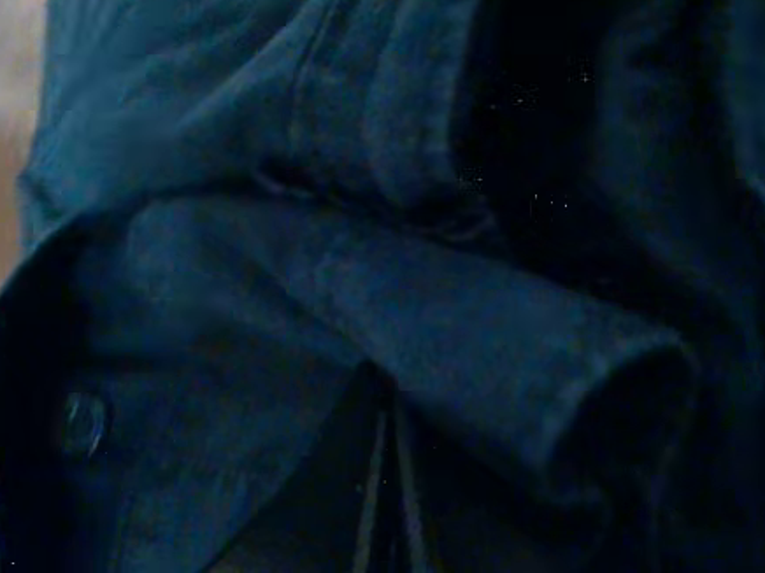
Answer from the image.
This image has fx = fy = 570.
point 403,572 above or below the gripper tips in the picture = below
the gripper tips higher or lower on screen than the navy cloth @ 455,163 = lower
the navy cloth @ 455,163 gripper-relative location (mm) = right by 11, then up by 45, then forward by 24
